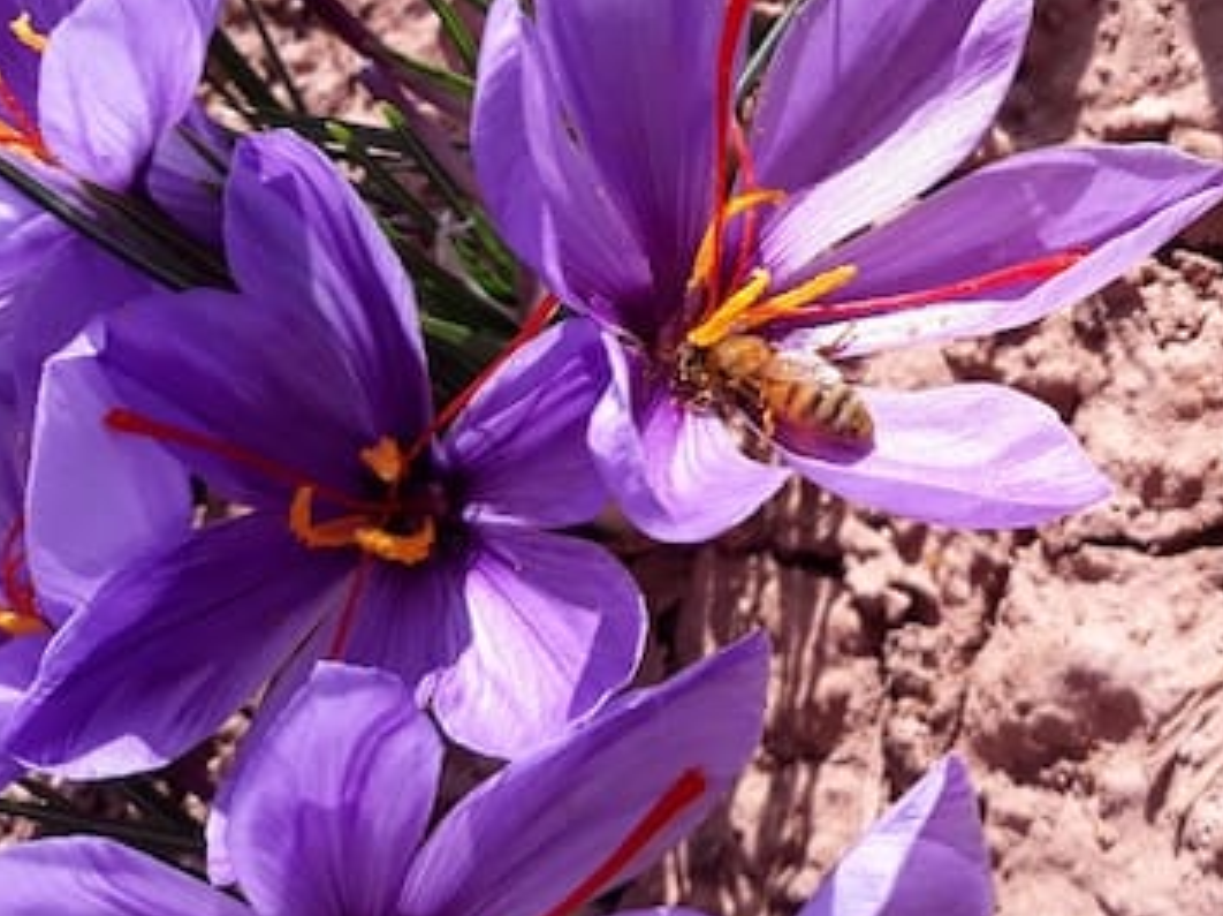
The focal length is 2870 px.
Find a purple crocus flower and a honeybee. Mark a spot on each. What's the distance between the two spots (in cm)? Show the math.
Purple crocus flower: pixel (789, 191), depth ~ 20.1 cm
Honeybee: pixel (779, 399), depth ~ 18.7 cm
Difference across the image ~ 1.3 cm
Depth difference = 20.1 - 18.7 = 1.4 cm
Distance = sqrt(difference across the image**2 + depth difference**2) = sqrt(1.3**2 + 1.4**2) = 1.9 cm
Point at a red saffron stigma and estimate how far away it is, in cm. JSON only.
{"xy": [723, 108], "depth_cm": 19.1}
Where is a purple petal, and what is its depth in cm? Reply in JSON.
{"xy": [637, 1], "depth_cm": 18.5}
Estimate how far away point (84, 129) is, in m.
0.170
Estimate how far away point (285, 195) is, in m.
0.172
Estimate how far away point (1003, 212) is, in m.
0.197
